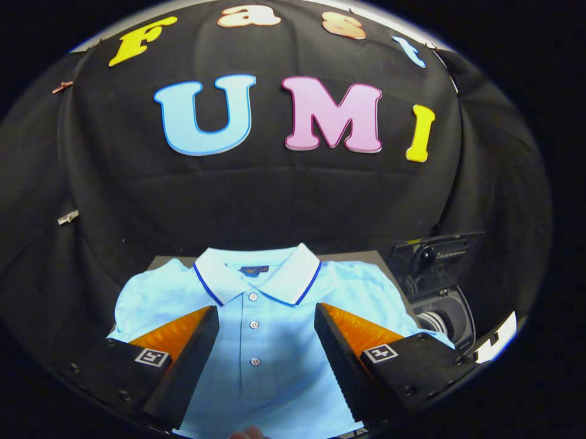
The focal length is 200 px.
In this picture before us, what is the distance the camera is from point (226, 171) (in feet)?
2.02

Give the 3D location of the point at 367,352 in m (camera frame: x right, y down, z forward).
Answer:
(0.037, 0.069, 0.067)

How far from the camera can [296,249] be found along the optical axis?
0.858ft

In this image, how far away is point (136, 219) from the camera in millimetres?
622

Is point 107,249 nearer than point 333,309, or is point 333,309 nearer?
point 333,309

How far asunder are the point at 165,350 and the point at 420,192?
3.428 feet

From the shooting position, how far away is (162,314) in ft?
0.51

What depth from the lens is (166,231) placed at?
68.8 centimetres

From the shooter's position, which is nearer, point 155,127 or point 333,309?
point 333,309

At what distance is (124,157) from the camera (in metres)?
0.47

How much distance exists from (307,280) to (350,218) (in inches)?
25.72

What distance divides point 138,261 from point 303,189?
2.817ft

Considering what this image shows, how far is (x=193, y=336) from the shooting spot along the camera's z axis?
0.282ft

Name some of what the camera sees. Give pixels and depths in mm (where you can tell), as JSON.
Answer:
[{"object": "dark tabletop", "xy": [160, 260]}, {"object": "small dark toy washing machine", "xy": [441, 292]}, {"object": "light blue short-sleeved polo shirt", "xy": [261, 347], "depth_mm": 143}]

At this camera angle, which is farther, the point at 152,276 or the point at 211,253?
the point at 211,253

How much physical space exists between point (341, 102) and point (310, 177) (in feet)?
1.11

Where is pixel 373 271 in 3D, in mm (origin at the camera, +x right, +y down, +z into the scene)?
(103, 72, 228)

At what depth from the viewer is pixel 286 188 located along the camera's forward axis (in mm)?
700
